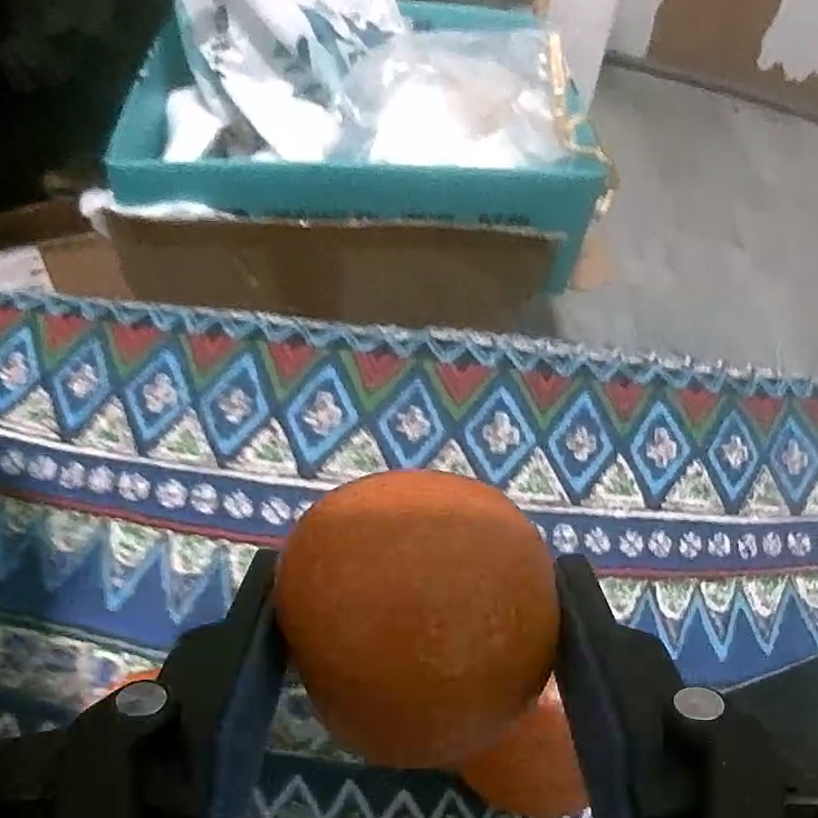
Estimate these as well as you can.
> Suppose the image is mirrored top-to-bottom; is the larger orange at <414, 586> then positioned lower in it than the small orange at <526, 772>?
yes
> If something moved straight from the lens to each object at the same pace, which trip, to the small orange at <526, 772> or the larger orange at <414, 586>, would be slower?
the small orange
